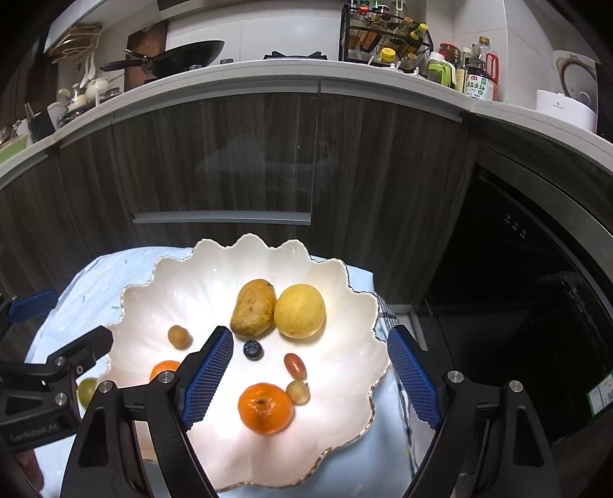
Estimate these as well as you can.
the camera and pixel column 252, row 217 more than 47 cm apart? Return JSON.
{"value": true}
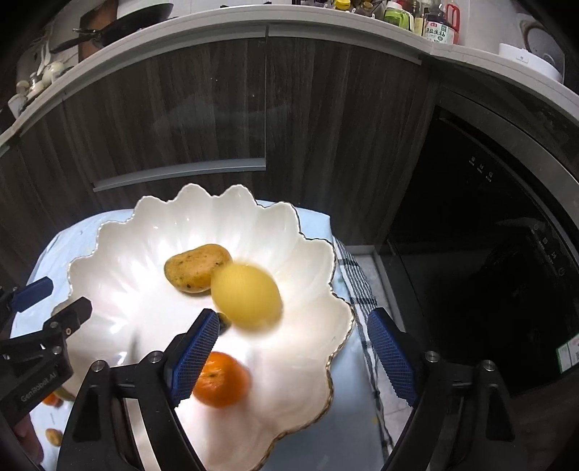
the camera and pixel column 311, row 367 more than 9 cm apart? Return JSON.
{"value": true}
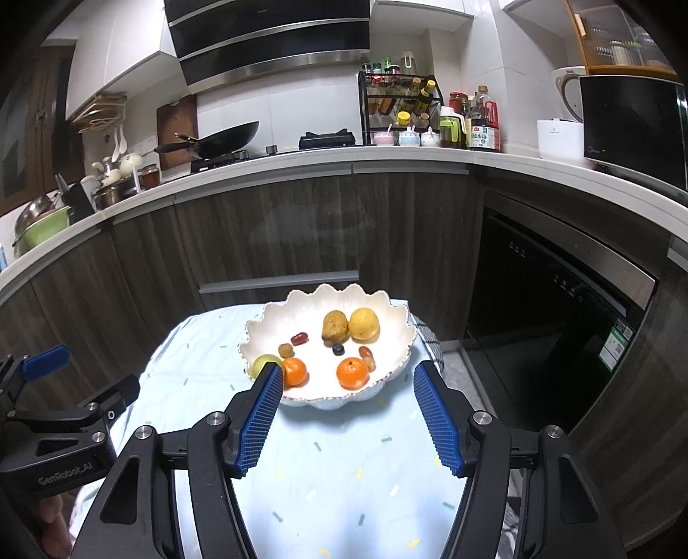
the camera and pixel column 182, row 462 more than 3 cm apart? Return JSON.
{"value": true}
